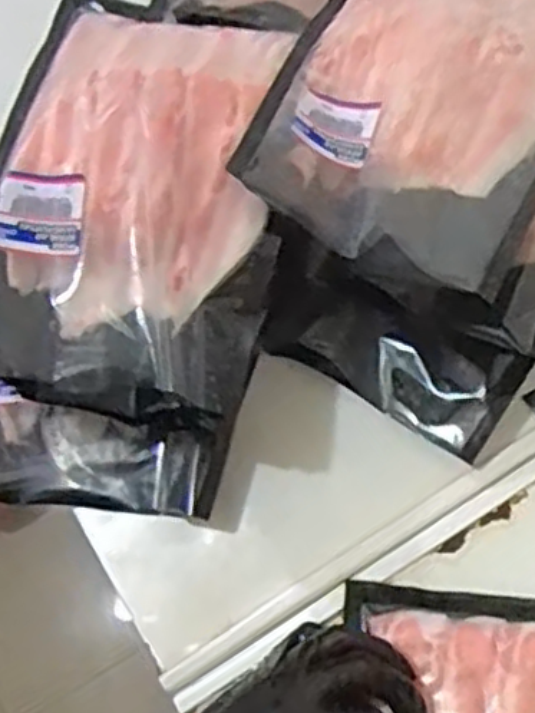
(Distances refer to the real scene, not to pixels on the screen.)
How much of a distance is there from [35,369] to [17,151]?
5.39 inches

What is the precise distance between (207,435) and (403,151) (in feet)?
0.682

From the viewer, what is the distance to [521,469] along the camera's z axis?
0.552m

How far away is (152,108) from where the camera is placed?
532 mm

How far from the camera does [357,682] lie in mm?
471

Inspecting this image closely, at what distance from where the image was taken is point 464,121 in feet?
1.768

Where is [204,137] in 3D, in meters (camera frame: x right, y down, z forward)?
(-0.036, -0.128, 0.526)

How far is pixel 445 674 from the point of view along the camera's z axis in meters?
0.502

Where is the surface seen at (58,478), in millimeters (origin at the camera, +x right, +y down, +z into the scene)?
(-130, 76, 563)

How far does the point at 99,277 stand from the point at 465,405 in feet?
0.762

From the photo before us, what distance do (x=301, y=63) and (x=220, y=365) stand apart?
0.215 meters

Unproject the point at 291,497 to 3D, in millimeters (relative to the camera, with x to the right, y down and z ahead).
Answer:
(15, 88, 562)

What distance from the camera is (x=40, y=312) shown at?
0.522 m

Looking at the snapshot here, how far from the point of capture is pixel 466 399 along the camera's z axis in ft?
1.799

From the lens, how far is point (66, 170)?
0.530 m

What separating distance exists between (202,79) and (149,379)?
0.185 metres

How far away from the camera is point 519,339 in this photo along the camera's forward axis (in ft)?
1.669

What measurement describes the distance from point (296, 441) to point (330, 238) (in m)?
0.129
